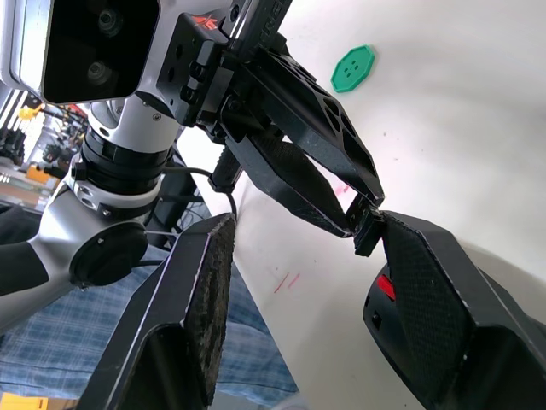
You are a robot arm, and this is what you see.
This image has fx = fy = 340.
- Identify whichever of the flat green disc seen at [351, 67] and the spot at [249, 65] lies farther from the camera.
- The flat green disc seen at [351, 67]
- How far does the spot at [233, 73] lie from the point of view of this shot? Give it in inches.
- Around 4.9 inches
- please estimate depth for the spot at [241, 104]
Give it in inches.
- Around 5.1 inches
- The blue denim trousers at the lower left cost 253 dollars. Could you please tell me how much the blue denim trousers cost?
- The blue denim trousers cost 253 dollars.
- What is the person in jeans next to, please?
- A white table
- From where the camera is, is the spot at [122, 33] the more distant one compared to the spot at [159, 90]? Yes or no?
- No
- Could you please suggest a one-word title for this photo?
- Robotics
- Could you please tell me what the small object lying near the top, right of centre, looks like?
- A green octagonal disc
